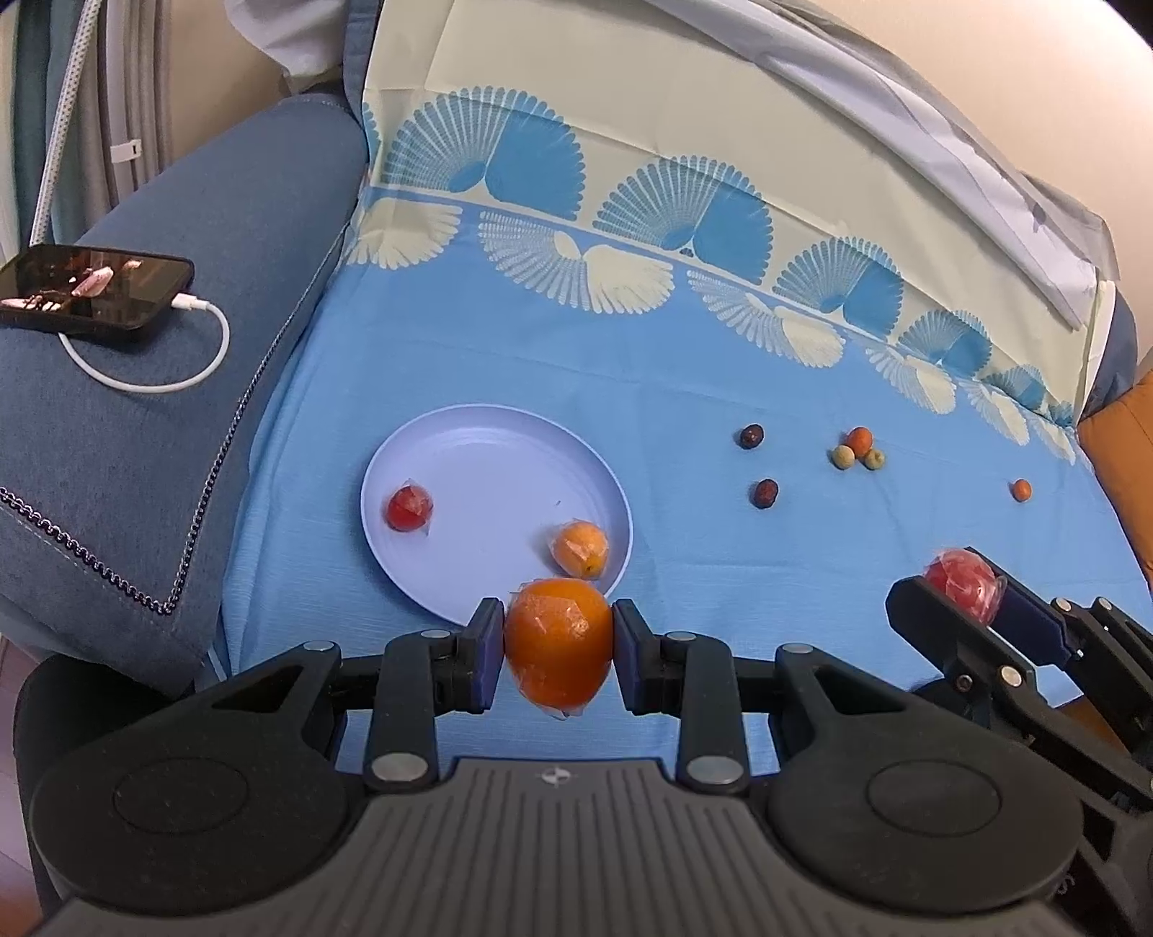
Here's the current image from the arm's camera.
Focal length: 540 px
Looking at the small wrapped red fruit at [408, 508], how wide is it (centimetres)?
3.6 centimetres
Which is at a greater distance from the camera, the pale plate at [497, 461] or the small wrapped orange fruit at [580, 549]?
the pale plate
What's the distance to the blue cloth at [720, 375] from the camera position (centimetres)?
60.6 centimetres
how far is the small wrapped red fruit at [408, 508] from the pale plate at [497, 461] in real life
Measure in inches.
3.8 inches
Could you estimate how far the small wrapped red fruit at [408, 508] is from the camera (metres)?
0.356 metres
